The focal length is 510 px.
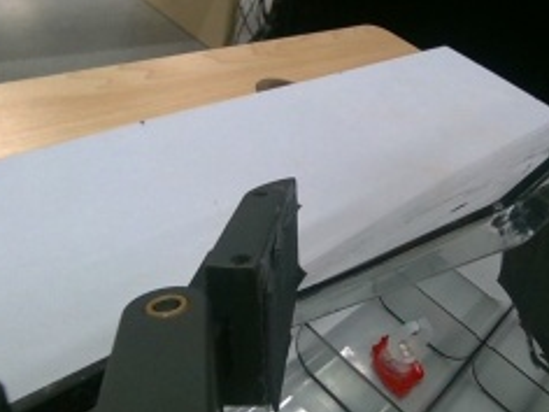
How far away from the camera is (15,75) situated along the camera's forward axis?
1.63 meters

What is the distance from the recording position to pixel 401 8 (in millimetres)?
1178

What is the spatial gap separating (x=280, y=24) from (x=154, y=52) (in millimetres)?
572

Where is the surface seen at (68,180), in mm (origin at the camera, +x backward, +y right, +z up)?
(-284, -106, 13)

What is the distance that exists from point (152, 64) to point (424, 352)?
328mm

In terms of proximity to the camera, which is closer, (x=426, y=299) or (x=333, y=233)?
(x=426, y=299)

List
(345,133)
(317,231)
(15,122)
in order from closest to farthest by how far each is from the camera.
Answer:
(317,231)
(15,122)
(345,133)

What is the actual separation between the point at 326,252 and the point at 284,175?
0.07 metres

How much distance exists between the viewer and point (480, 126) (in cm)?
43.5

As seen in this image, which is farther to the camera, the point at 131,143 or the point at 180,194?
the point at 131,143

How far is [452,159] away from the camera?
0.38 m

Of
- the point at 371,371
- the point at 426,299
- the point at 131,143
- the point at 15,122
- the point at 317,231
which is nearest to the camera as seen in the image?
the point at 371,371

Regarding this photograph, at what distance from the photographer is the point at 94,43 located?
6.146 feet

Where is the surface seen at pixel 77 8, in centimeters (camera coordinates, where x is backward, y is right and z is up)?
(-205.0, -73.1, 74.9)

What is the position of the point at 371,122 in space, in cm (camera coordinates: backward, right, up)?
(-40.1, 7.8, 6.7)

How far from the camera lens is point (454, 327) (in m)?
0.25

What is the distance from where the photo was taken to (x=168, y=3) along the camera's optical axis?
212.9cm

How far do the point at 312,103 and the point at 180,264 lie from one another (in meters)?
0.20

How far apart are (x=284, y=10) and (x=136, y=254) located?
4.550ft

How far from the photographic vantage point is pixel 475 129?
0.43 metres

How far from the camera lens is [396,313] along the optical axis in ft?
0.82

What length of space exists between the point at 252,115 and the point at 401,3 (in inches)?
37.70

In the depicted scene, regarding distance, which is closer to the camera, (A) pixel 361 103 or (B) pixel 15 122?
(B) pixel 15 122
